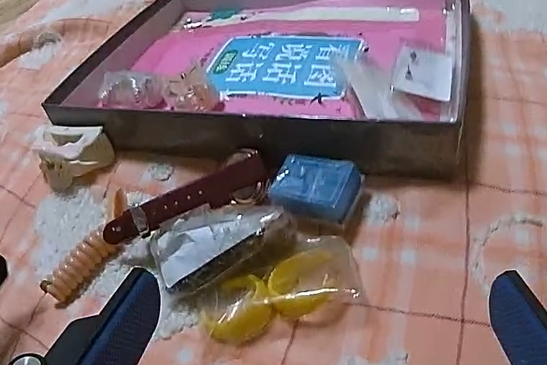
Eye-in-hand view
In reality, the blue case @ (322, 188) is 0.032 meters wide.
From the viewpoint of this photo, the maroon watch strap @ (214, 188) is 0.233 meters away.
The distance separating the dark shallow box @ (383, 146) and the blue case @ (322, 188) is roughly 0.039 meters.
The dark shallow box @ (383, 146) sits 0.232 meters from the camera.
